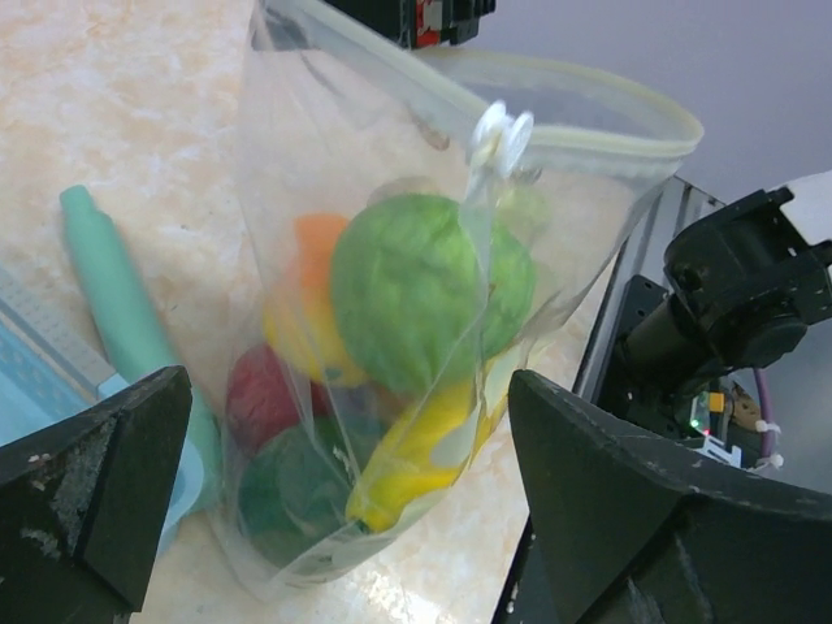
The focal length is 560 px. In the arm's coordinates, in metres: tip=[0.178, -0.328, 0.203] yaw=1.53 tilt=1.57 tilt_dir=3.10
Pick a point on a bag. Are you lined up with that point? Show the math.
Bag: pixel (375, 351)
Going straight down, the gripper lands at: (286, 515)
Error right in the image ≈ 0.014 m
Error up in the image ≈ 0.025 m
Image right, in the arm's axes = (cos(yaw), sin(yaw)) = (cos(1.53), sin(1.53)) = (0.041, 0.999)
Image up, in the arm's axes = (-sin(yaw), cos(yaw)) = (-0.999, 0.041)
Move = error right * image right + error up * image up = 0.014 * (0.041, 0.999) + 0.025 * (-0.999, 0.041) = (-0.024, 0.015) m
New position = tip + move = (0.178, -0.328) + (-0.024, 0.015) = (0.154, -0.313) m
Length of the move = sqrt((-0.024)^2 + 0.015^2) = 0.028 m
Lined up (within 0.02 m)? 0.028 >= 0.02, so no
